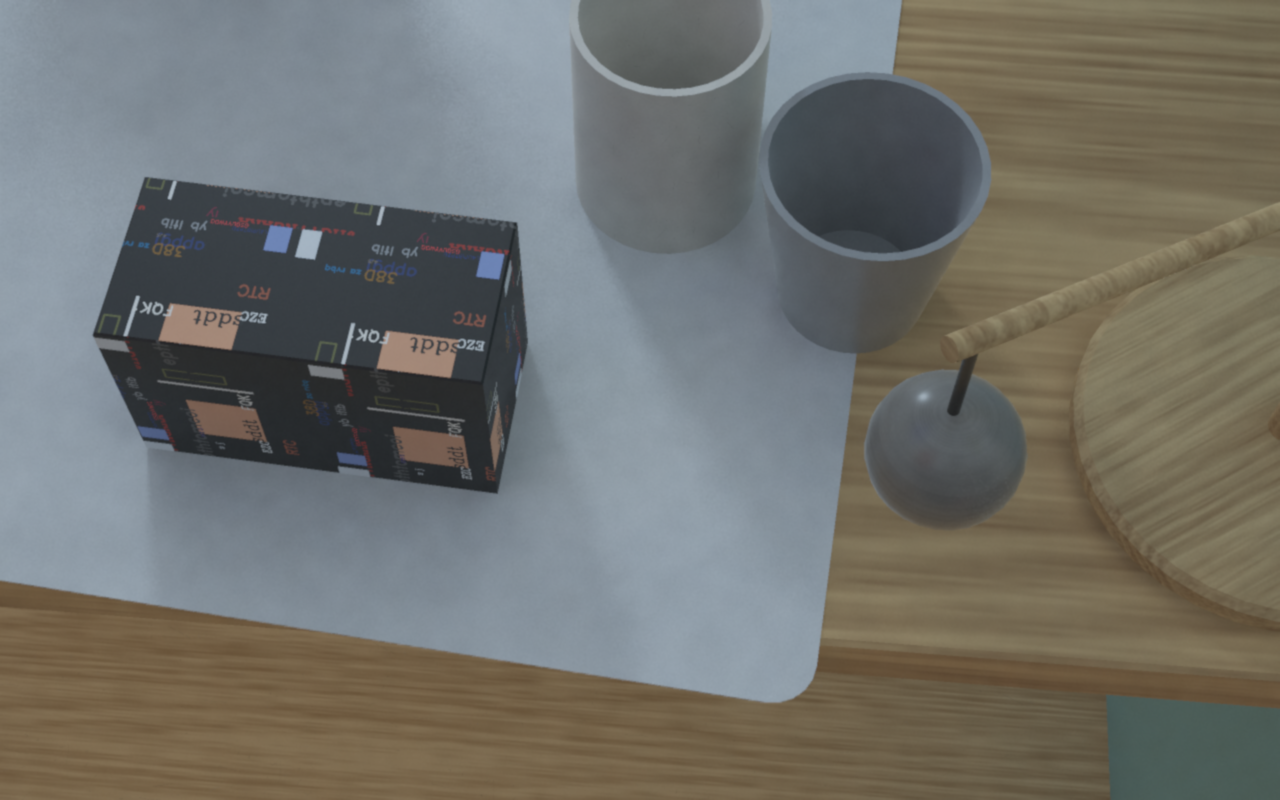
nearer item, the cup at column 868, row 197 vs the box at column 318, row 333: The box
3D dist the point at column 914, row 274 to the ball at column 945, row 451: 168 millimeters
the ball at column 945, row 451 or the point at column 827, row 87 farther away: The point at column 827, row 87
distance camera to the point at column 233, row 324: 610 millimeters
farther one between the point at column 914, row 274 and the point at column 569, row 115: The point at column 569, row 115
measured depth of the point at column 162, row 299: 614 millimeters
